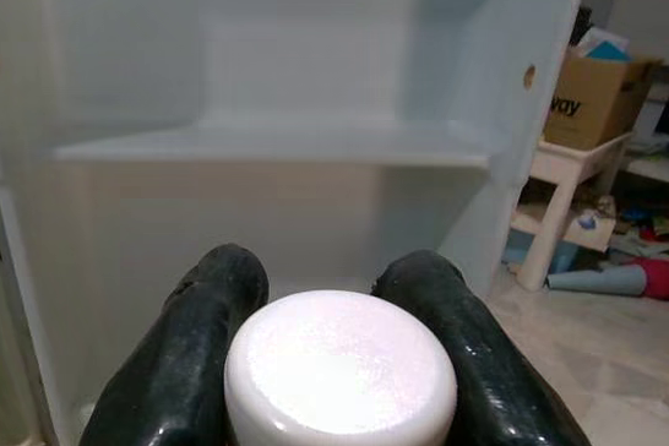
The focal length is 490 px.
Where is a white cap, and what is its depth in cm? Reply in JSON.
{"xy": [341, 385], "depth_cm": 5.9}
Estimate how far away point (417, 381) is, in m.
0.059
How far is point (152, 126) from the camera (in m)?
0.362
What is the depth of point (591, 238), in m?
1.343
